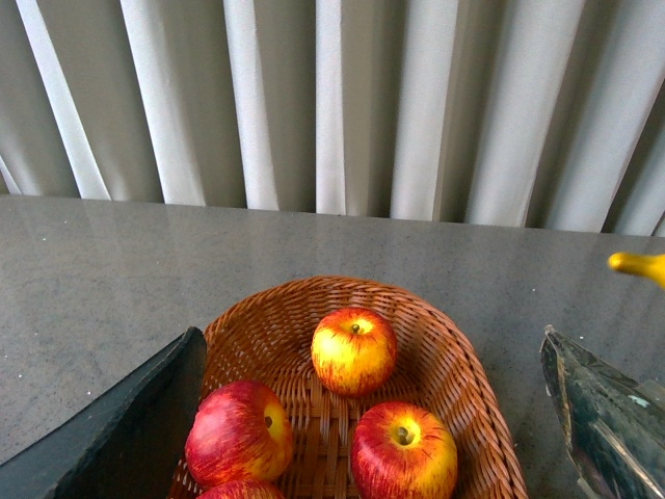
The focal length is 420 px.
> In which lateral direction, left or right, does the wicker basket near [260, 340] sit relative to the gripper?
Hmm, left.
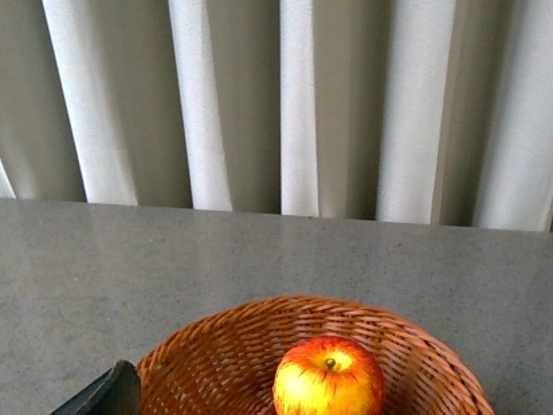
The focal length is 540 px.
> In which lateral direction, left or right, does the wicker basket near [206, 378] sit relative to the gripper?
Hmm, left.
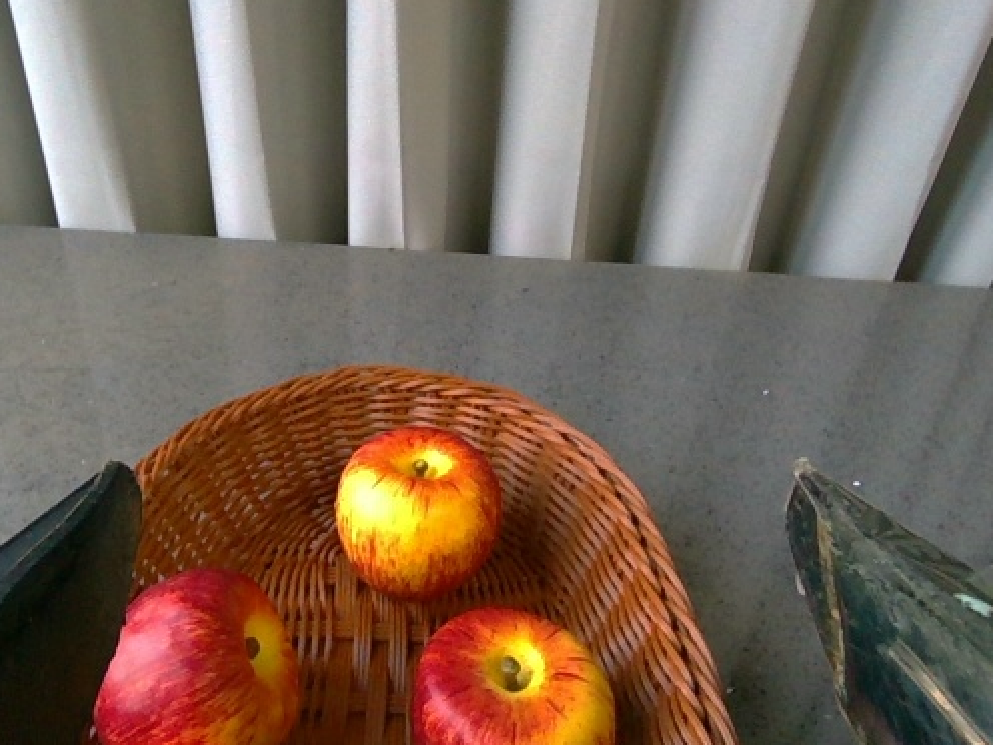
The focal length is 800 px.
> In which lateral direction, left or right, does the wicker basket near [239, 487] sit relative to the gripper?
Hmm, left.
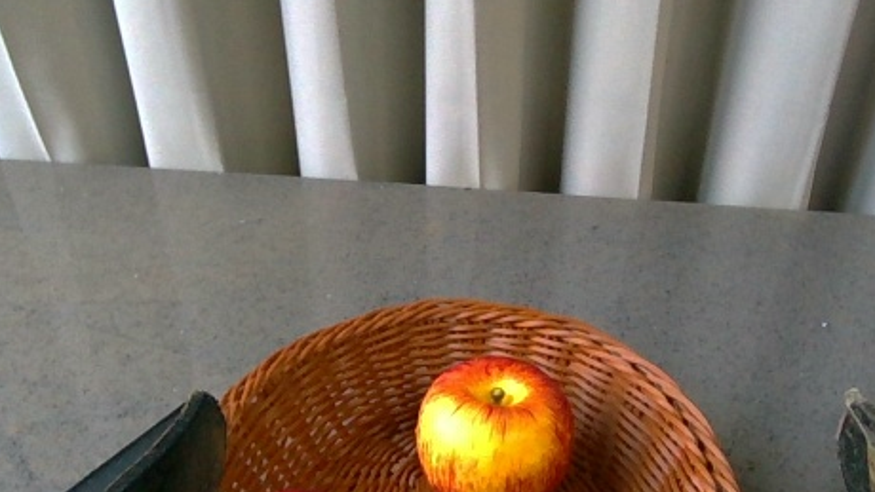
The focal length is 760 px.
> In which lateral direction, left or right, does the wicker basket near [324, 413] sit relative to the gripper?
Hmm, left.
